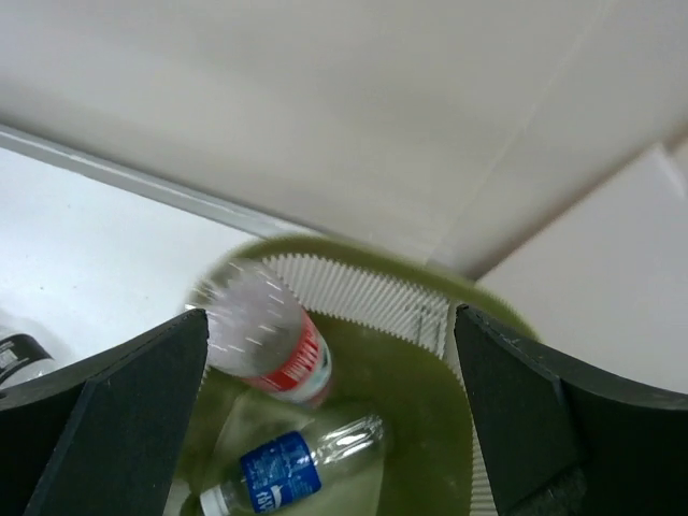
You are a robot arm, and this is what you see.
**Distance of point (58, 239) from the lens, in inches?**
Looks like 22.0 inches.

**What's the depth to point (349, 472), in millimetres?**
467 millimetres.

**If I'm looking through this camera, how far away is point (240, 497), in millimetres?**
About 424 millimetres.

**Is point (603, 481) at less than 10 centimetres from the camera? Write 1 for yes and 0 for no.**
1

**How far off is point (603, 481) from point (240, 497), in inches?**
About 17.3 inches.

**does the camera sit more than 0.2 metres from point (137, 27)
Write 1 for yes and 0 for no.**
1

